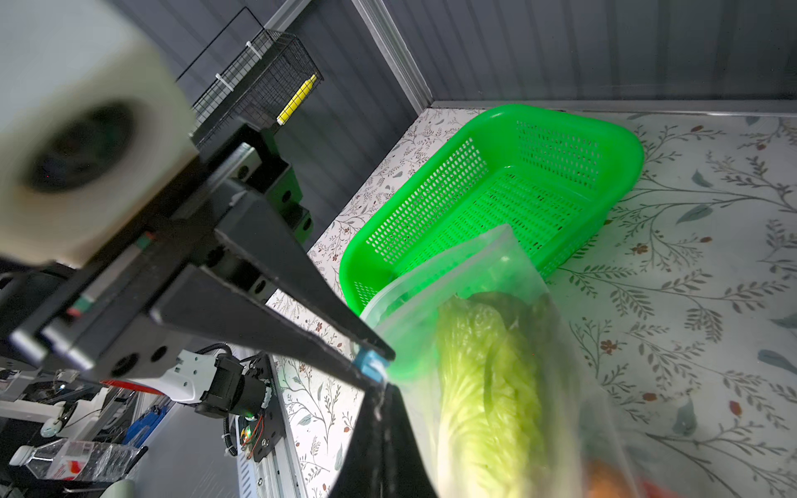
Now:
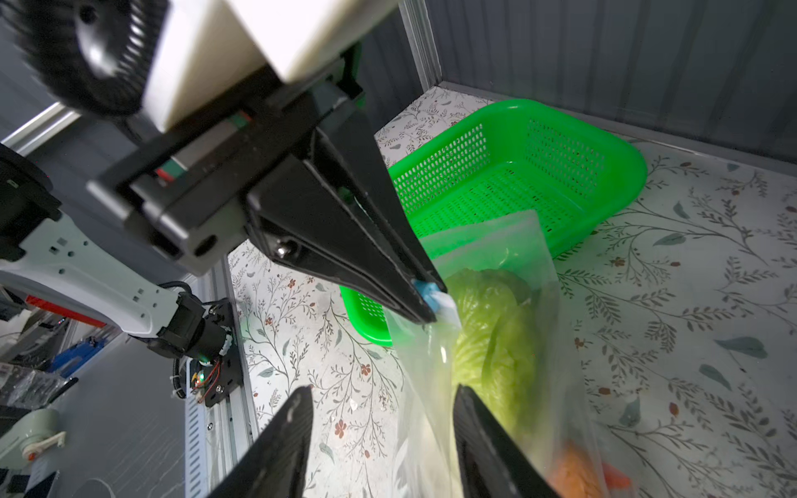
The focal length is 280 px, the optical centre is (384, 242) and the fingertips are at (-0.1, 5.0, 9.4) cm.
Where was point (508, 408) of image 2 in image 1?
[517, 442]
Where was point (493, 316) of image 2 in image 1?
[485, 343]
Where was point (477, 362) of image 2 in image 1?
[478, 395]
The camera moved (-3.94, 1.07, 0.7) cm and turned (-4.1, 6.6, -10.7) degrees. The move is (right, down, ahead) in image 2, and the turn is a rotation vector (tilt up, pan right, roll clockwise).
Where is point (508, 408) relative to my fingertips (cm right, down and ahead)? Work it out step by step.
Match in image 1: (517, 442)
Lens distortion: small
With the camera's turn undone = (517, 442) rotated by (4.1, -6.6, 10.7) degrees = (441, 423)
Parallax in x = 441 − 508 = -67 px
Pixels from centre = 441 − 384 = 57 px
Depth = (focal length × move right − pixels from centre × move ahead) / parallax = (280 × (-3.94) − 57 × 0.7) / (-67) = (-1103.2 − 39.9) / (-67) = -1143.1 / (-67) = 17.1 cm
Right of the camera ≈ 7.6 cm
Down from the camera ≈ 9.6 cm
From the fingertips = (right, down, depth) − fingertips = (7.6, 9.6, 17.1) − (-0.1, 5.0, 9.4) = (7.7, 4.6, 7.7) cm
Between the fingers? no
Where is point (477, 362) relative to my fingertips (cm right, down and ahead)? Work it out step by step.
Match in image 1: (478, 395)
Lens distortion: small
With the camera's turn undone = (478, 395) rotated by (4.1, -6.6, 10.7) degrees = (415, 377)
Parallax in x = 415 − 477 = -62 px
Pixels from centre = 415 − 384 = 31 px
Depth = (focal length × move right − pixels from centre × move ahead) / parallax = (280 × (-3.94) − 31 × 0.7) / (-62) = (-1103.2 − 21.7) / (-62) = -1124.9 / (-62) = 18.1 cm
Right of the camera ≈ 6.0 cm
Down from the camera ≈ 7.3 cm
From the fingertips = (right, down, depth) − fingertips = (6.0, 7.3, 18.1) − (-0.1, 5.0, 9.4) = (6.1, 2.3, 8.7) cm
Between the fingers? no
